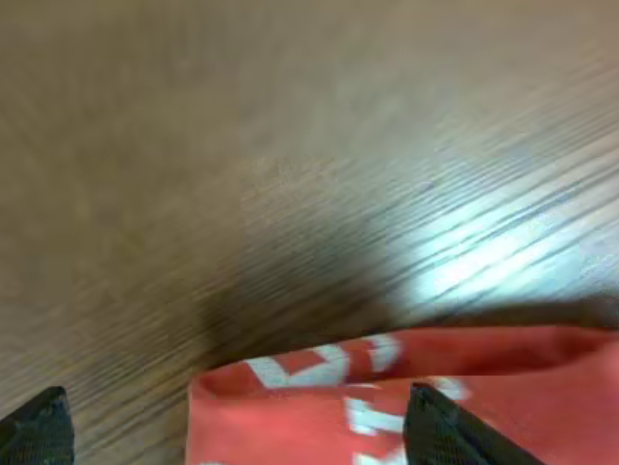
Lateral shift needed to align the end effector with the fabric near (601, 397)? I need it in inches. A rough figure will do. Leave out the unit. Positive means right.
5
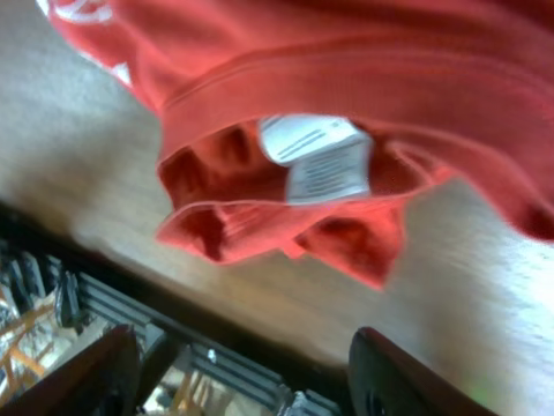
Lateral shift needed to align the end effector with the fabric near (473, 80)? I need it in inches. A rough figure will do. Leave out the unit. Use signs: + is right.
3
